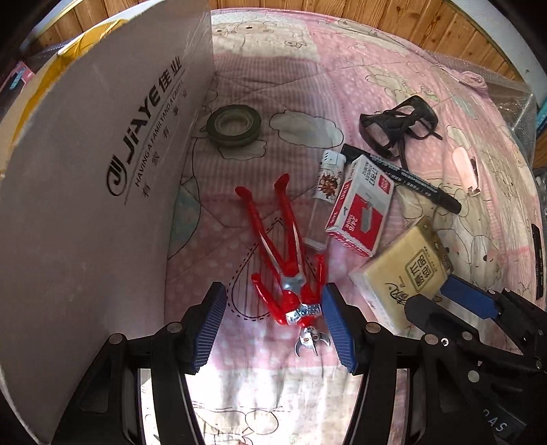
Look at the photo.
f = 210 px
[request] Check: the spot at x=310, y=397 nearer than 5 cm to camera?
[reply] nope
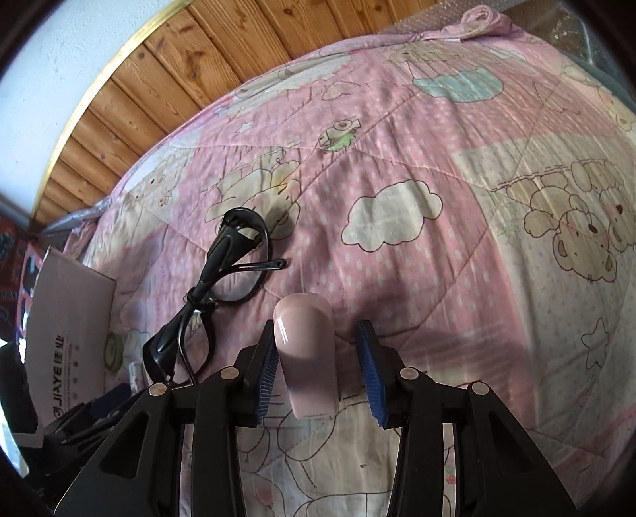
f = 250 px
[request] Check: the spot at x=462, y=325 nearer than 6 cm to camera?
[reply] nope
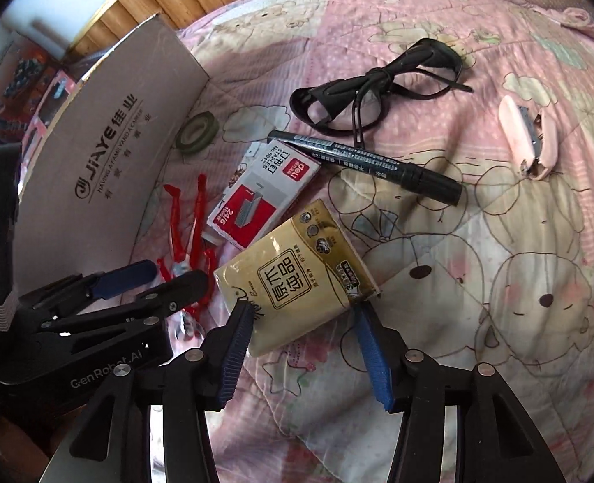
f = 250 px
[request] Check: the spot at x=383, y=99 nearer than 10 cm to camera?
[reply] nope
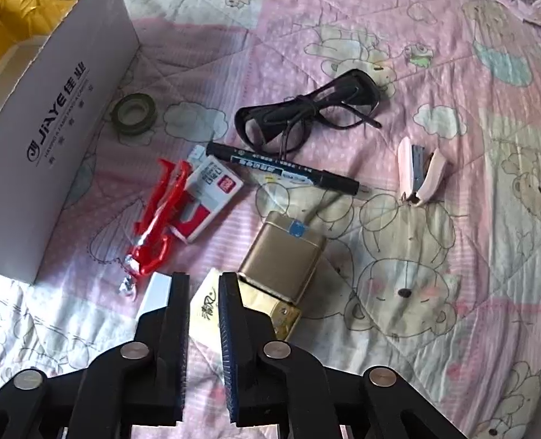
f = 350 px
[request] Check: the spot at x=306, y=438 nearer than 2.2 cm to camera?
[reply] nope
